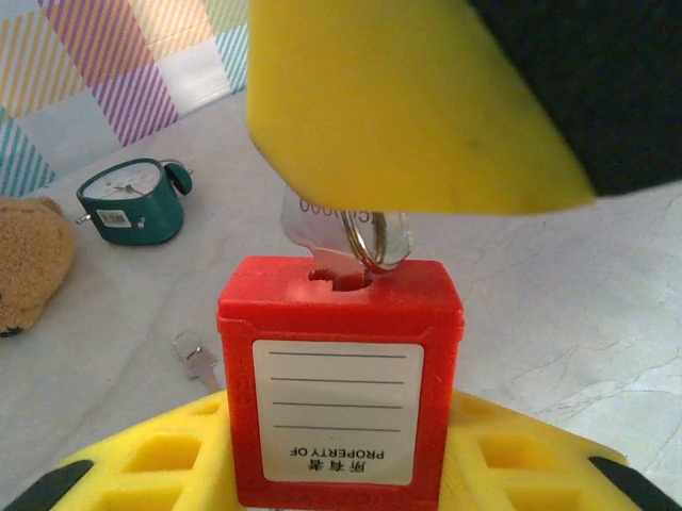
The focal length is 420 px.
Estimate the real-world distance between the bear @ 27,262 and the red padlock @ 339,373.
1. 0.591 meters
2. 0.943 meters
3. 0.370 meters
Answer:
3.
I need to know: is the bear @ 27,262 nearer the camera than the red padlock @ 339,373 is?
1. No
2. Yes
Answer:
1.
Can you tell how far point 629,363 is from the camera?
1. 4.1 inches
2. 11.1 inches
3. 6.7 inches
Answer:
2.
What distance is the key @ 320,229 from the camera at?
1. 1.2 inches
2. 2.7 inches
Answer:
2.
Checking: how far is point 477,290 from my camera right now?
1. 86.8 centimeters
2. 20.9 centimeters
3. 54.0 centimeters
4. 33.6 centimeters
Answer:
4.
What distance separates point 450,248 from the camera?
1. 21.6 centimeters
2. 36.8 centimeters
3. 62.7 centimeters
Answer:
2.
